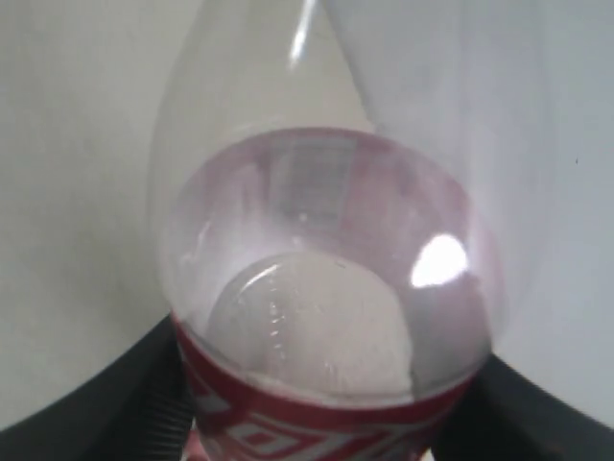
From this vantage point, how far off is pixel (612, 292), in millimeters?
Approx. 385 millimeters
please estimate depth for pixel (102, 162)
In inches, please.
Approx. 12.2 inches
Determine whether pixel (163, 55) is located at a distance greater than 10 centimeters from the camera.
Yes
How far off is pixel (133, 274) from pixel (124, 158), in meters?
Approx. 0.077 meters
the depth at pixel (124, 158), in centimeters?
Approx. 31.8 centimeters
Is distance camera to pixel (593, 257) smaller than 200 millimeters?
No
